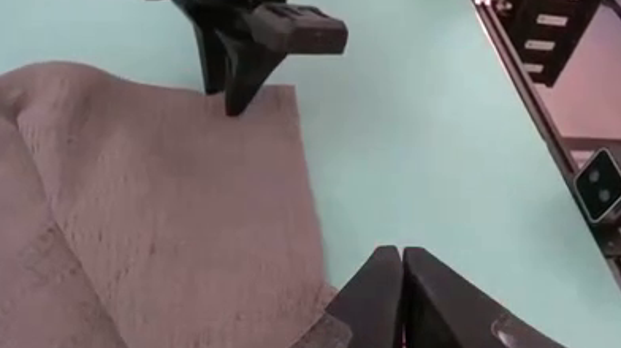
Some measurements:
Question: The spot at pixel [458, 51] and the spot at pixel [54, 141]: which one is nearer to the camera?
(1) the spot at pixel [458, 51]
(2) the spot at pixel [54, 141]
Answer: 2

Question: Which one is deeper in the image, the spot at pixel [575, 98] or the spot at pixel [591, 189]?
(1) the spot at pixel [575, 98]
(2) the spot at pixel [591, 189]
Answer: 1

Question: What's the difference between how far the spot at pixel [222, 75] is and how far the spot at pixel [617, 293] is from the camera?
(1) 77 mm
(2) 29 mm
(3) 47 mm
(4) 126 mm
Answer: 1

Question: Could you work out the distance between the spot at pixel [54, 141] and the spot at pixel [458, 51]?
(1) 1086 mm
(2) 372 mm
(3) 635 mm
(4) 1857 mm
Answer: 2

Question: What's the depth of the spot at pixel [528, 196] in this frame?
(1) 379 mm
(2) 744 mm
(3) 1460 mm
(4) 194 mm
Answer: 1

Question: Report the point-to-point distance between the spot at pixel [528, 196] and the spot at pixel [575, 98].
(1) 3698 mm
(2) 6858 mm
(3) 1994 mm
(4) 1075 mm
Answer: 3

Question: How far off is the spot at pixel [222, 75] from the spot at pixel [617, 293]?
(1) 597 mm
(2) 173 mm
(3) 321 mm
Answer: 3

